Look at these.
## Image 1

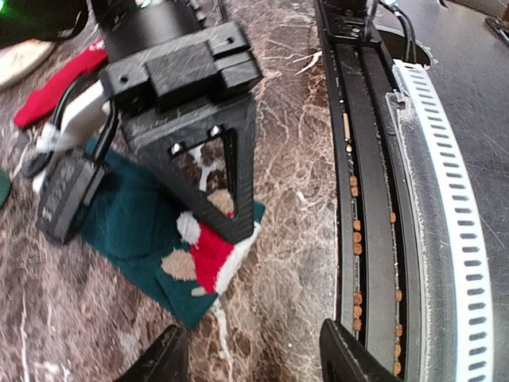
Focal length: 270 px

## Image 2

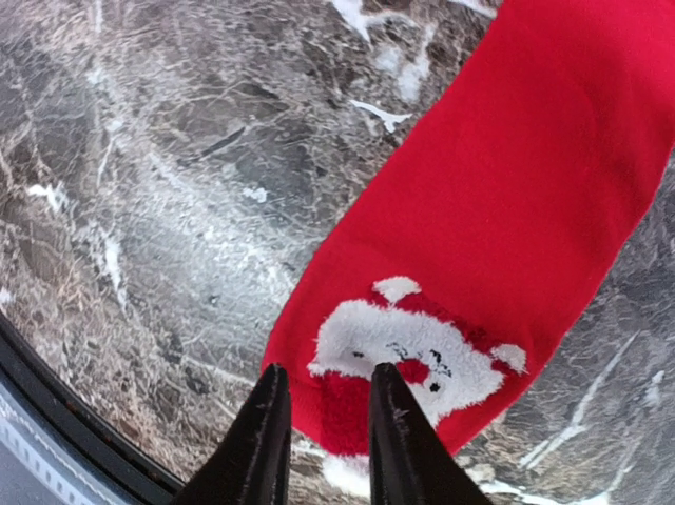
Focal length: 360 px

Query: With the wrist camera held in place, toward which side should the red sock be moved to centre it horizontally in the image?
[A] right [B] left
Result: B
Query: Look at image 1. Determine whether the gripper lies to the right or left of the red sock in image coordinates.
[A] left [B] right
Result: B
